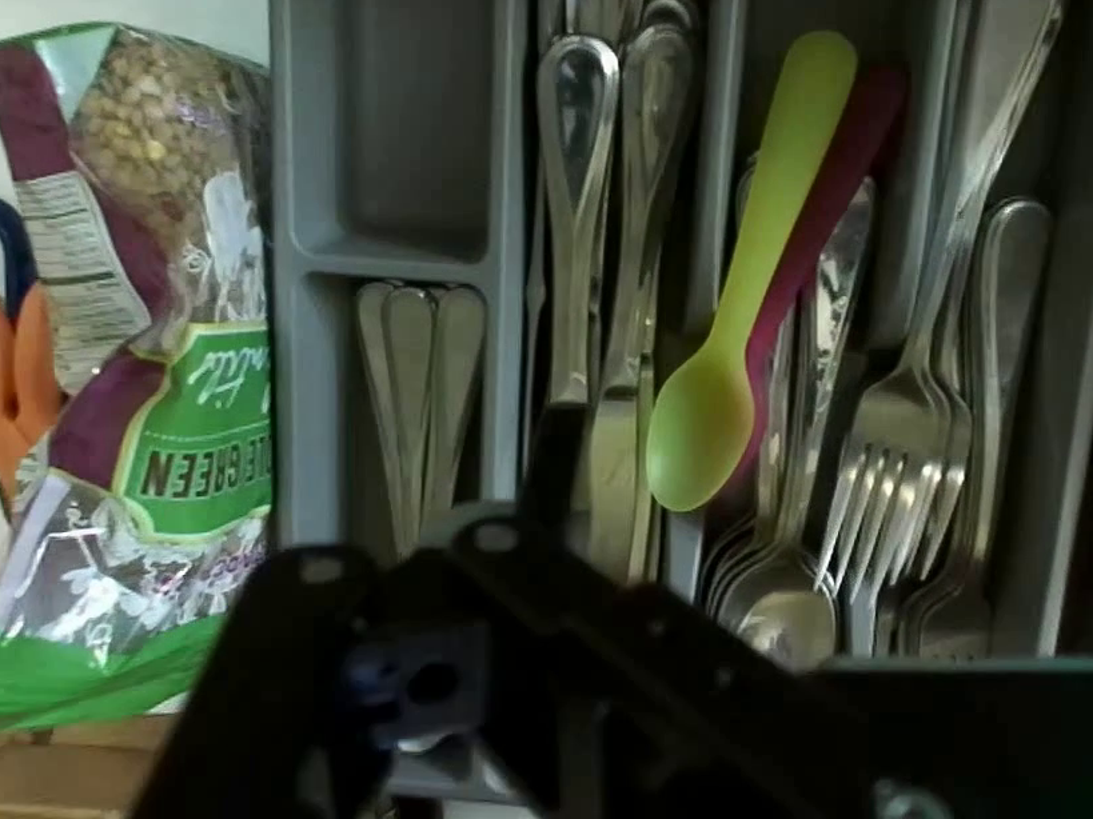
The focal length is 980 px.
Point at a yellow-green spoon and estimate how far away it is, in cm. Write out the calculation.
Location: (705, 403)
Endpoints: (673, 508), (831, 33)
Apparent span = √((831 − 673)² + (508 − 33)²) = 501 px
Actual span ≈ 15.9 cm
Distance = focal length × actual span / apparent span = 980 × 15.9 / 501 = 31.1 cm
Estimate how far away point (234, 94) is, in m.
0.30
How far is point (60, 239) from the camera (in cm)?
29.1
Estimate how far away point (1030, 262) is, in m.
0.32
